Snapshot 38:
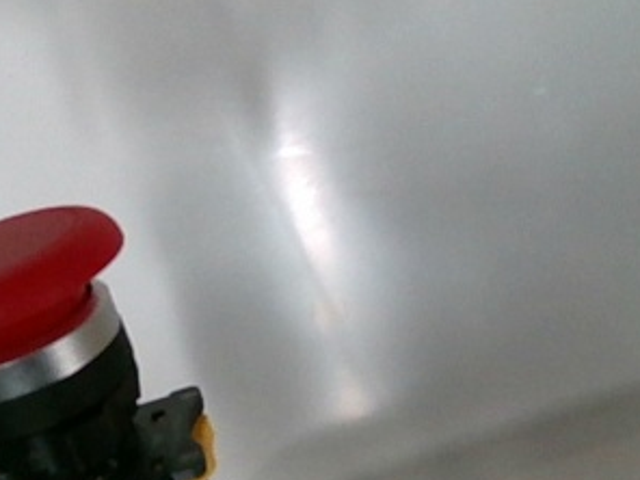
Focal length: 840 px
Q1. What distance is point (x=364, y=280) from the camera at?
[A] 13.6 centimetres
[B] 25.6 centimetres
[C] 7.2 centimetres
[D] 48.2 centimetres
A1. B

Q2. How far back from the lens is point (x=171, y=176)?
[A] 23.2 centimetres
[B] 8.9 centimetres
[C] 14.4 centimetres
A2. A

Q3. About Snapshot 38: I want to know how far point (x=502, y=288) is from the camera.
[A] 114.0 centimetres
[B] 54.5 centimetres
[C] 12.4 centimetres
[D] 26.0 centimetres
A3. D

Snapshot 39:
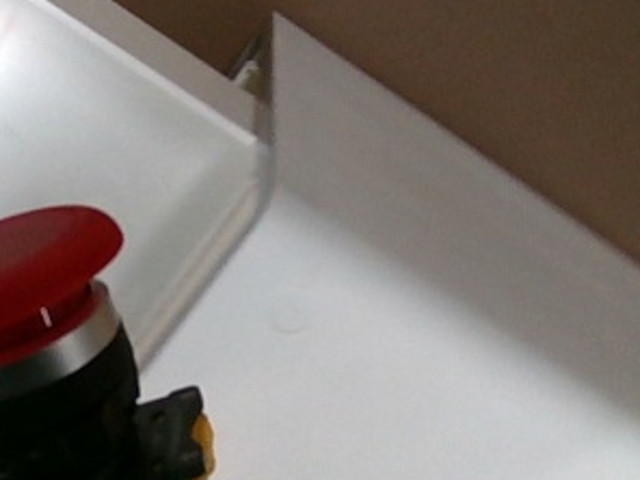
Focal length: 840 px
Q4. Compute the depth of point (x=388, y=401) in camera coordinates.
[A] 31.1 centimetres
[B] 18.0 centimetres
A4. A

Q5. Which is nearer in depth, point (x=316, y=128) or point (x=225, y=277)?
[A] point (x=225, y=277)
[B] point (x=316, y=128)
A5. A

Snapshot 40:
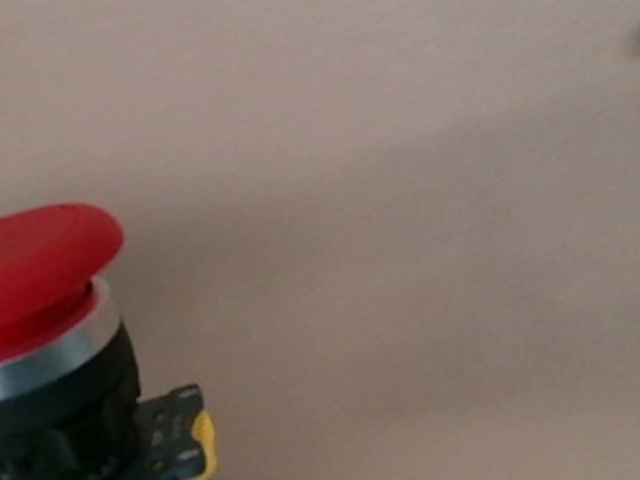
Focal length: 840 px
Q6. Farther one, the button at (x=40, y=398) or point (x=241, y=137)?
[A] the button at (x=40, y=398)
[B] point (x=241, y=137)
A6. B

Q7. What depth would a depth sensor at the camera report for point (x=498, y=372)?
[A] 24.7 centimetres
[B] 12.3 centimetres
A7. A

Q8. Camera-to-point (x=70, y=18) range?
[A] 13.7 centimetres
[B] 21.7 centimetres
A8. B

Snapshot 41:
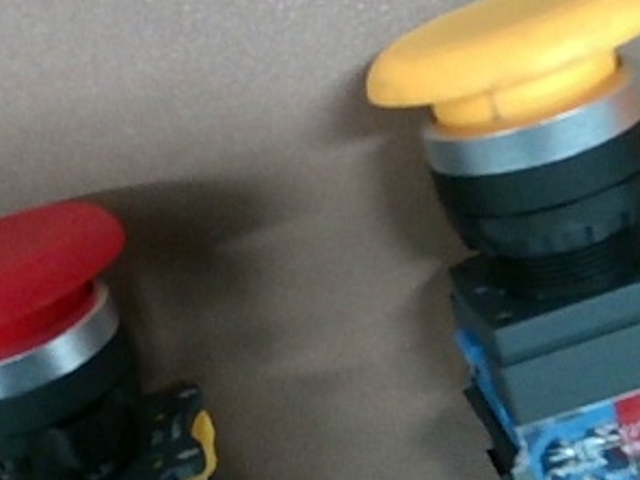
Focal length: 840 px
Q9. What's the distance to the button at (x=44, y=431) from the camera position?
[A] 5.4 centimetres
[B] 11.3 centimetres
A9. B

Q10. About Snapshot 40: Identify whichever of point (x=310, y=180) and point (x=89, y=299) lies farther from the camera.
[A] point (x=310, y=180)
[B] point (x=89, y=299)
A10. A

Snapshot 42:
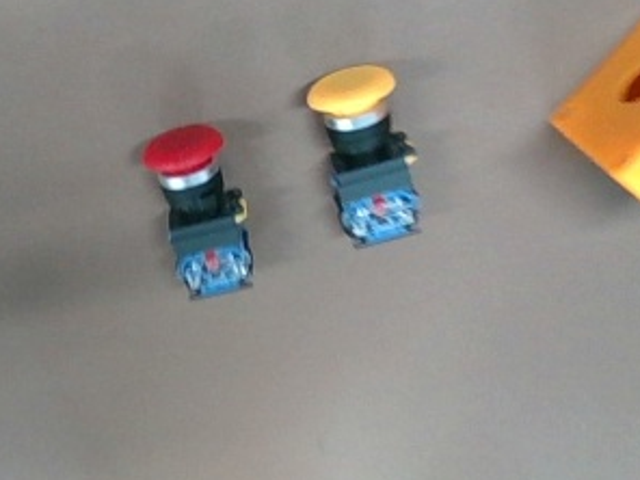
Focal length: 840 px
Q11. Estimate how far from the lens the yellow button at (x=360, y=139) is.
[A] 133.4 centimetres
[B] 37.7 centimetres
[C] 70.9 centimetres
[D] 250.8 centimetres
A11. B

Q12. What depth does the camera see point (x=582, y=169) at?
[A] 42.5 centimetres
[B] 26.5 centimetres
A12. A

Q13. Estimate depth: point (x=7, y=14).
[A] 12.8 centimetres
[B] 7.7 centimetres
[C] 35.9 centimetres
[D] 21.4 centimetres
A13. C

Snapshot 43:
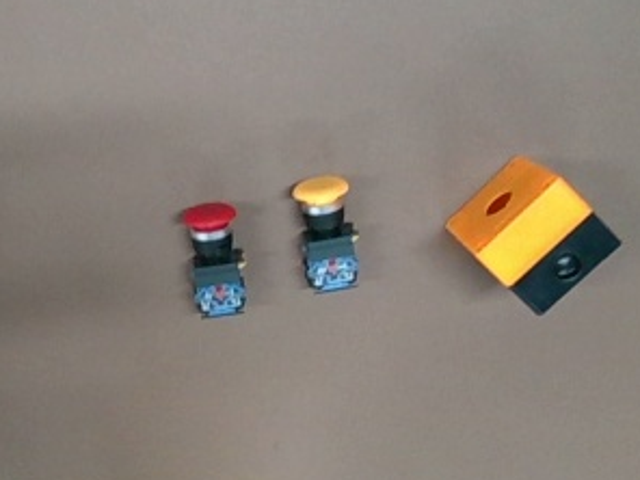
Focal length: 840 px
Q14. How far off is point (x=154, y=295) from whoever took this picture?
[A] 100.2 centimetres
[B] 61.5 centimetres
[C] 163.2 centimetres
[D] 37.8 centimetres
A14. B

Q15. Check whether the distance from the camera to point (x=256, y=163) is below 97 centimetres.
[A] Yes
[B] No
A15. A

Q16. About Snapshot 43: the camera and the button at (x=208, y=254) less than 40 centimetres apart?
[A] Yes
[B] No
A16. B

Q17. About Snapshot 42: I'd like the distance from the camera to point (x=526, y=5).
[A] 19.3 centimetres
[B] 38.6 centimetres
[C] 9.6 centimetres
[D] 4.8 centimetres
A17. B

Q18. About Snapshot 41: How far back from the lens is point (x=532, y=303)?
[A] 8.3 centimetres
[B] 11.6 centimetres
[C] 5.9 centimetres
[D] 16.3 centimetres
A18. B

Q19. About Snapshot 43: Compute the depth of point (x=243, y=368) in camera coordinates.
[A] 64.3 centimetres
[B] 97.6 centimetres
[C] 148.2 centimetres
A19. A

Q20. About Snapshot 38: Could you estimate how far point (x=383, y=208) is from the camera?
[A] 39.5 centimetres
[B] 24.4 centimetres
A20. B

